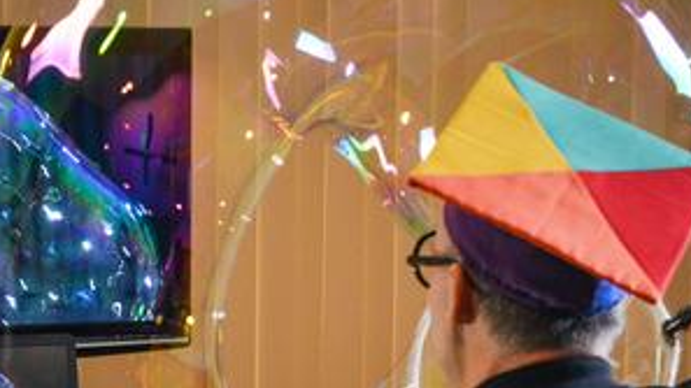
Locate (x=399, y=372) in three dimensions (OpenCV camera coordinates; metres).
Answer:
(0.05, 0.17, 2.03)

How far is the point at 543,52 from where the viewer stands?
1855mm

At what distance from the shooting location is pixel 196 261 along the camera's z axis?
203 cm

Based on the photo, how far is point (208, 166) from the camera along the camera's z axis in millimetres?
1913

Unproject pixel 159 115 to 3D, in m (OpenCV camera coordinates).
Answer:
(-0.18, -0.08, 2.04)

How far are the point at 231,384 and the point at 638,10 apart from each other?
496 mm

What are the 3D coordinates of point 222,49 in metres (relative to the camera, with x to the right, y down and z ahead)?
(-0.11, -0.12, 1.86)

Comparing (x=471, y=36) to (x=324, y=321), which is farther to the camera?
(x=324, y=321)

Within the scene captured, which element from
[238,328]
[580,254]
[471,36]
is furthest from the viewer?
[238,328]

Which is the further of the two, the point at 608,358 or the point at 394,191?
the point at 394,191

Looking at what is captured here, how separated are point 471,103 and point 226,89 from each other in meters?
0.50

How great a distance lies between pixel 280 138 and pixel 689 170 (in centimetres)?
53

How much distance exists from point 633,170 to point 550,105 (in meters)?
0.07

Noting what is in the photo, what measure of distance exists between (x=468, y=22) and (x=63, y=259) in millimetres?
556

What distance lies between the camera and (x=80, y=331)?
2.47 meters

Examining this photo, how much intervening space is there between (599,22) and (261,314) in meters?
0.56

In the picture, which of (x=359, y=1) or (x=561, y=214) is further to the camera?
(x=359, y=1)

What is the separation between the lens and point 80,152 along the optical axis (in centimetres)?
200

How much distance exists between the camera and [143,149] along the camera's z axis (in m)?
2.07

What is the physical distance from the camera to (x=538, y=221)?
136 centimetres

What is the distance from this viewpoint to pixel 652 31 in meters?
1.90

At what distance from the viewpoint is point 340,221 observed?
2103 millimetres

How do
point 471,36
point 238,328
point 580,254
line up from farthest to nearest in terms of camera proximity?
1. point 238,328
2. point 471,36
3. point 580,254
